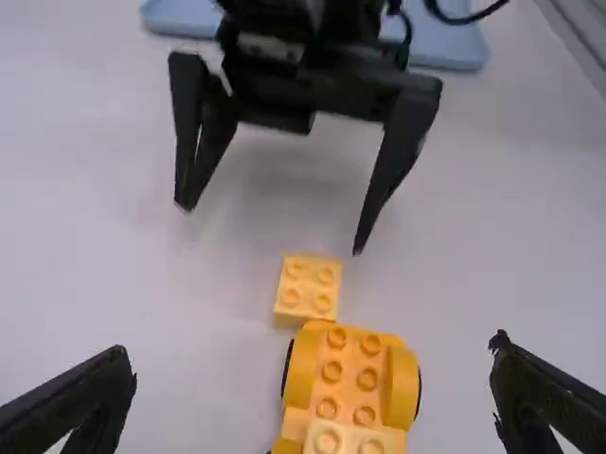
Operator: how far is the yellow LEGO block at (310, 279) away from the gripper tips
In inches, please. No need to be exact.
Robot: 4
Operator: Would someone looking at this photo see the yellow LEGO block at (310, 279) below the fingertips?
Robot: no
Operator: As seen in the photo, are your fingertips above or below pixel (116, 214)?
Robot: below
